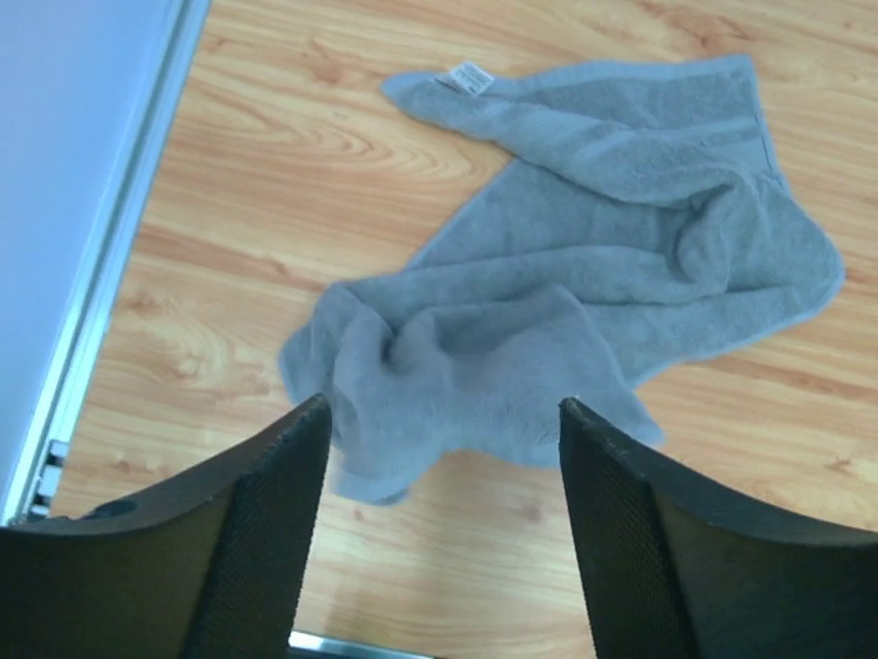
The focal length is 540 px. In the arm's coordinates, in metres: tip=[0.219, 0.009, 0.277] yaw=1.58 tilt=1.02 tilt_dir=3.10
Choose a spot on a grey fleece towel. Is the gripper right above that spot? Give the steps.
Grey fleece towel: pixel (641, 240)
Where the gripper would land: (422, 412)
Offset right in the picture: about 0.181 m
Offset up in the picture: about 0.142 m
Picture right, in the arm's axes = (cos(yaw), sin(yaw)) = (cos(1.58), sin(1.58)) = (-0.009, 1.000)
Picture up, in the arm's axes = (-sin(yaw), cos(yaw)) = (-1.000, -0.009)
Move = offset right * picture right + offset up * picture up = 0.181 * (-0.009, 1.000) + 0.142 * (-1.000, -0.009) = (-0.144, 0.180) m
New position = tip + move = (0.219, 0.009) + (-0.144, 0.180) = (0.075, 0.189) m
Distance to move = sqrt((-0.144)^2 + 0.180^2) = 0.231 m
Lined up (within 0.02 m)? 0.231 >= 0.02, so no
